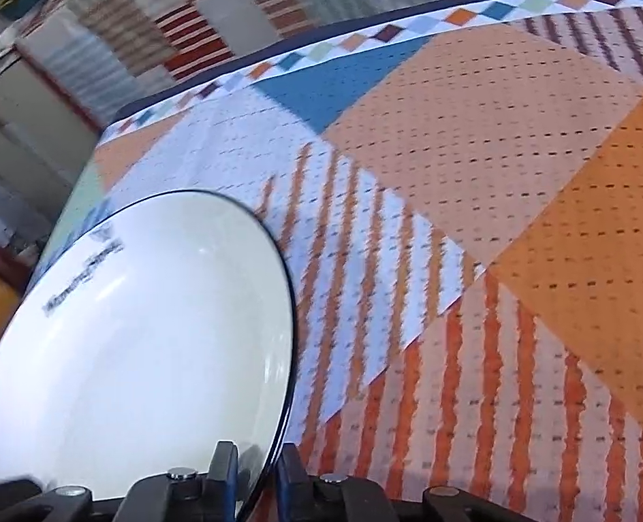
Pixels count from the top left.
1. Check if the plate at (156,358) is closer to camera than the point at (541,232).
no
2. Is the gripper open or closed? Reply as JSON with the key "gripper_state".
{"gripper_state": "closed"}
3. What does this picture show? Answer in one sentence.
A black gripper is at the edge of a white dish with a dark rim, which sits on a colorful patchwork-style cloth of striped and dashed patterns.
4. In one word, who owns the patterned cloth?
Unknown
